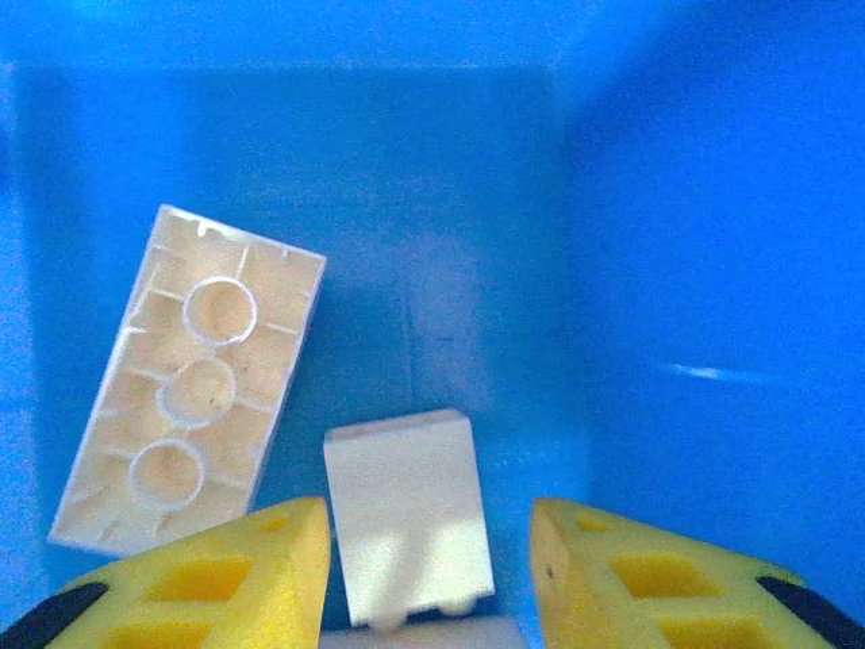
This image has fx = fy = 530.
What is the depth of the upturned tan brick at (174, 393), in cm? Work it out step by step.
True size ≈ 3.3 cm
Endpoints: (105, 370), (274, 427)
Apparent size = √((274 − 105)² + (427 − 370)²) = 178 px
Distance from the camera = focal length × true size ÷ apparent size = 530 × 3.3 ÷ 178 = 9.8 cm
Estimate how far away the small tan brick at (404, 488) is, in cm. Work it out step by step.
True size ≈ 4.1 cm
Endpoints: (394, 418), (422, 609)
Apparent size = √((422 − 394)² + (609 − 418)²) = 193 px
Distance from the camera = focal length × true size ÷ apparent size = 530 × 4.1 ÷ 193 = 11.3 cm
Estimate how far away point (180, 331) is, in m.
0.101
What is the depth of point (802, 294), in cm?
6.9
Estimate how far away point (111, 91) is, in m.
0.118
